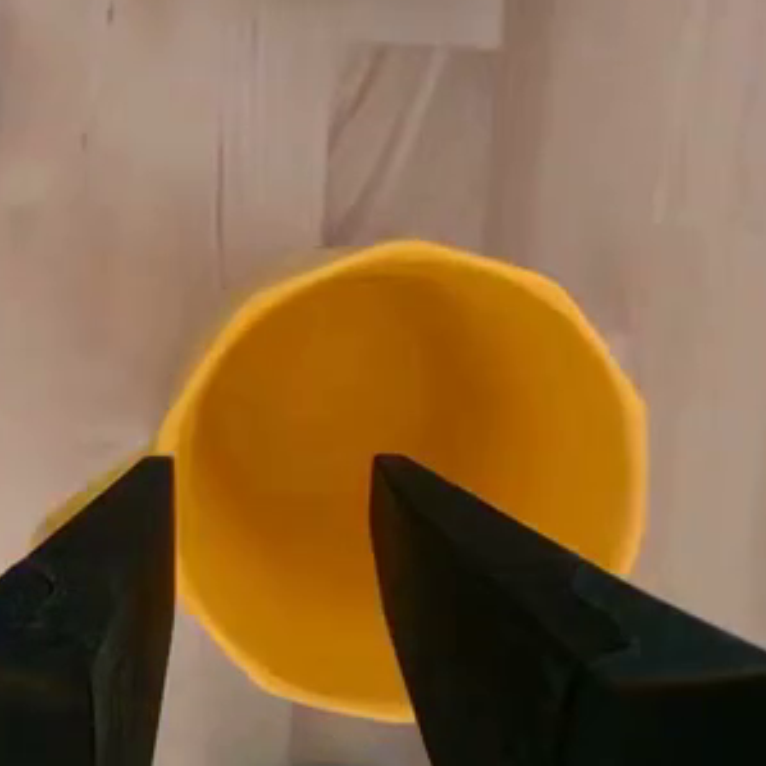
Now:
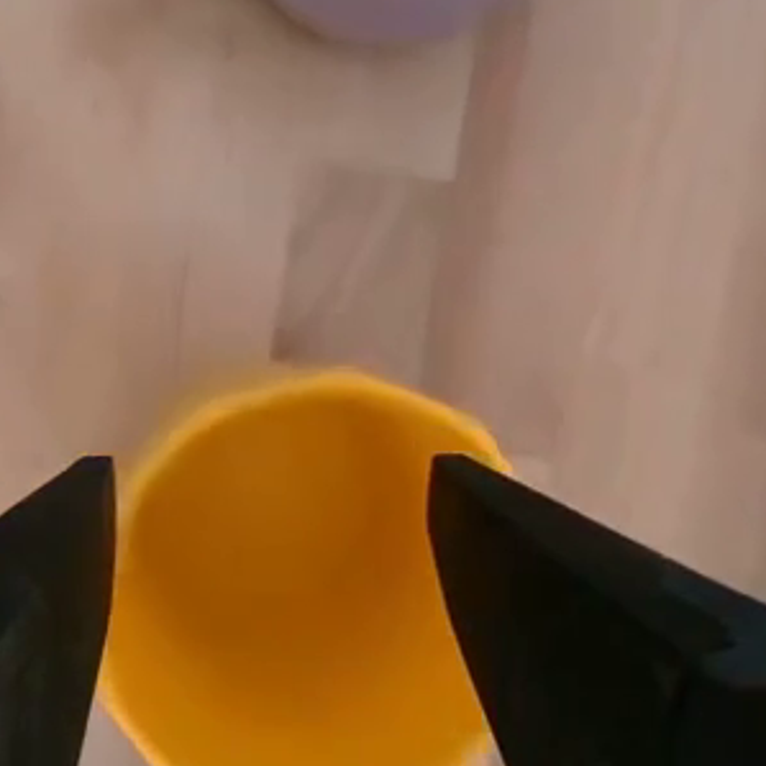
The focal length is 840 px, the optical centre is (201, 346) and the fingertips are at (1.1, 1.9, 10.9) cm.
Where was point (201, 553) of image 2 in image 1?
[268, 458]
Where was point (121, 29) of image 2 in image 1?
out of view
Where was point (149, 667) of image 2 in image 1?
[227, 569]
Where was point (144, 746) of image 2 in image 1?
[232, 650]
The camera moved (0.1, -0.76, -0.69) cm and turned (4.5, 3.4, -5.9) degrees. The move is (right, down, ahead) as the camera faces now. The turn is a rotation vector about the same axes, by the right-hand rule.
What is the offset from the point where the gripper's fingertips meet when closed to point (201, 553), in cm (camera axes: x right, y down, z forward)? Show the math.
Match in image 1: (268, 458)
Lens distortion: small
Corrected for the turn = (268, 458) rotated by (-4.5, -3.4, 5.9) degrees = (203, 529)
Disparity in y = 529 - 553 = -24 px
Pixels from centre = 529 - 346 = 183 px
Depth = (focal length · move down - pixels from centre · move ahead) / disparity = (840 · (-0.76) - 183 · (-0.69)) / (-24) = (-638.4 - (-126.27)) / (-24) = -512.13 / (-24) = 21.3 cm
Right of the camera = (x - centre x) · depth / focal length = (201 - 201) · 21.3 / 840 = 0.0 cm
Down from the camera = (y - centre y) · depth / focal length = (553 - 346) · 21.3 / 840 = 5.2 cm
Offset = (right, down, depth) - fingertips = (0.0, 5.2, 21.3) - (1.1, 1.9, 10.9) = (-1.1, 3.3, 10.4) cm
If I closed now, would that point be between the fingertips? no
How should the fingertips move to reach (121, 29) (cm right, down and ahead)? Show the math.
Match in image 1: out of view, so can't triangulate
Depth ≈ 23.3 cm
Right of the camera = (x - centre x) · depth / focal length = (121 - 201) · 23.3 / 840 = -2.2 cm
Down from the camera = (y - centre y) · depth / focal length = (29 - 346) · 23.3 / 840 = -8.8 cm
Offset = (right, down, depth) - fingertips = (-2.2, -8.8, 23.3) - (1.1, 1.9, 10.9) = (-3.3, -10.7, 12.4) cm
If I closed now, would that point be between the fingertips? no
